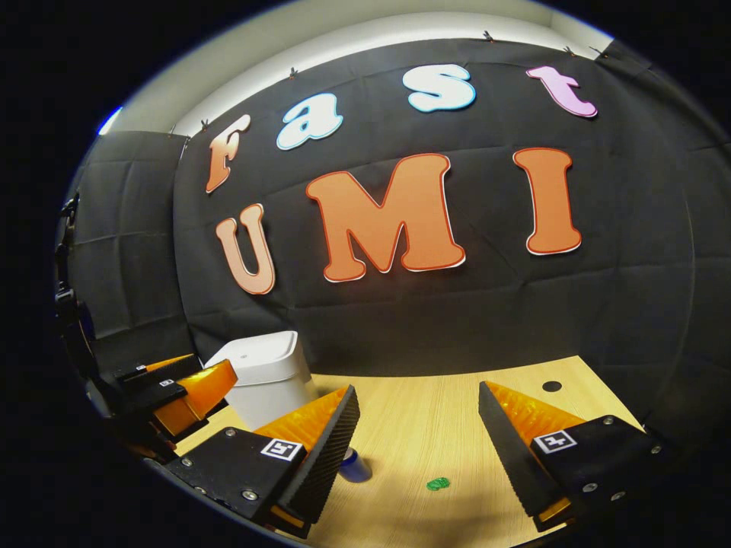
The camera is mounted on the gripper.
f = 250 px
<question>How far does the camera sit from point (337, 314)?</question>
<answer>about 701mm</answer>
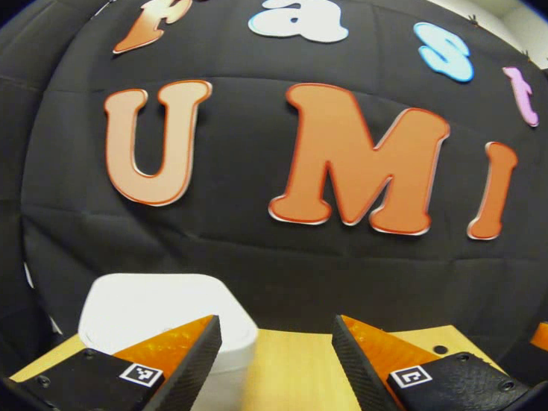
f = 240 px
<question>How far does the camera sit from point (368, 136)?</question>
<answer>about 438mm</answer>
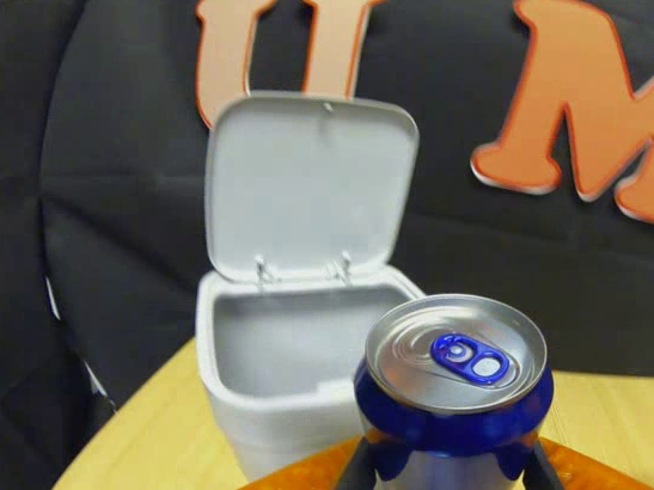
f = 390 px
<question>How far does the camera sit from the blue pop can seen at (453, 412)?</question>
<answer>about 83mm</answer>
